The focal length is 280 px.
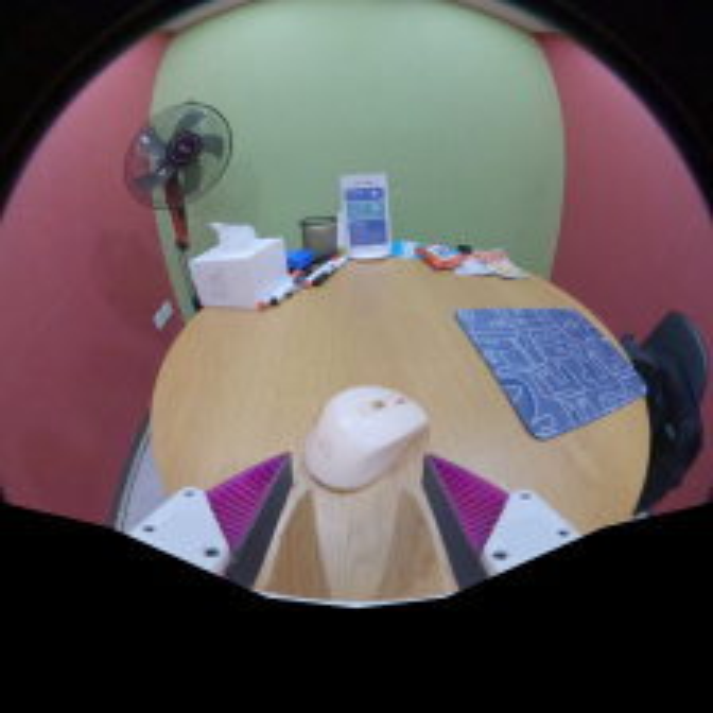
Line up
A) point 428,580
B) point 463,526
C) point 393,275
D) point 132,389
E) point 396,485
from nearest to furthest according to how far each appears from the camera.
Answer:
point 463,526, point 428,580, point 396,485, point 393,275, point 132,389

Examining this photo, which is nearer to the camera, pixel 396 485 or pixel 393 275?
pixel 396 485

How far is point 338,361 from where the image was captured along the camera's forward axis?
333mm

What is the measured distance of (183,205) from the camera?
78.8 cm

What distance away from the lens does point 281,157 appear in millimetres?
1030

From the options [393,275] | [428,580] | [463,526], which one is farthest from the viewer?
[393,275]

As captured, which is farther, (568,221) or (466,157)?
(568,221)

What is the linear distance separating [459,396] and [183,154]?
40.76 inches

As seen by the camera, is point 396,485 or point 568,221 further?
point 568,221

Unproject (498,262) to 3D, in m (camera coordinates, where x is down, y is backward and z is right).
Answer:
(-0.231, -0.601, 0.350)

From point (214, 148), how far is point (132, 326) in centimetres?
91.7

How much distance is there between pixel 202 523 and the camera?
7.4 centimetres

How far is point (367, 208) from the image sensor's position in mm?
548

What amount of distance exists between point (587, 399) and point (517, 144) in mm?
1525

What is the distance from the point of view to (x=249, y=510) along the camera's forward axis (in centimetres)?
9.6

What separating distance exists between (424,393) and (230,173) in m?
1.38

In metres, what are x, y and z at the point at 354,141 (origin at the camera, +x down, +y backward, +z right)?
(-0.999, -1.014, -0.010)

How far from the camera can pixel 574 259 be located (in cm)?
122.0

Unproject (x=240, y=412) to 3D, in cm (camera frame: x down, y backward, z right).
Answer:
(6.0, -27.2, -12.3)

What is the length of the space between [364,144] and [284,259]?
982 mm

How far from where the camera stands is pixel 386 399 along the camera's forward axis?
23.5cm

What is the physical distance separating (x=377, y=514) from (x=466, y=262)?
570 millimetres

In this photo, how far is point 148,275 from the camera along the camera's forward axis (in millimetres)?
1124
